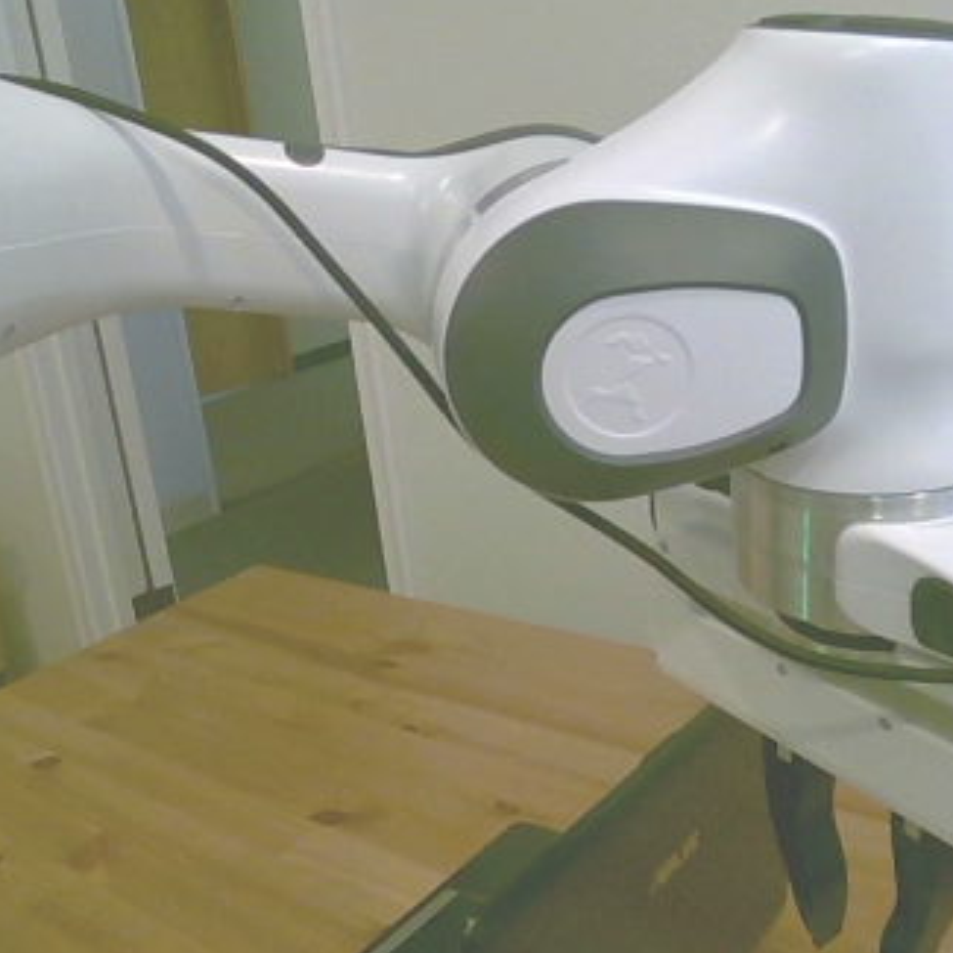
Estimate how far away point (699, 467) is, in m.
0.316
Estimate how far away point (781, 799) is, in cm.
44.3
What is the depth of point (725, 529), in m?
0.426
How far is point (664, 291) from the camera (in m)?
0.292
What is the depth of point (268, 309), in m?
0.415
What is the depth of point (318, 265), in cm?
40.8
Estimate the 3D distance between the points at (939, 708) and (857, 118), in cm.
18.3
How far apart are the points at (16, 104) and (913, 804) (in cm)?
35.5
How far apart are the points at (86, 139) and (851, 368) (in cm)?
23.9
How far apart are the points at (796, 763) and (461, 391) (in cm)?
21.9
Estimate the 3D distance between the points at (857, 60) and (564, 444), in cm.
12.4
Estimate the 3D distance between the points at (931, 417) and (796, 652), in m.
0.115
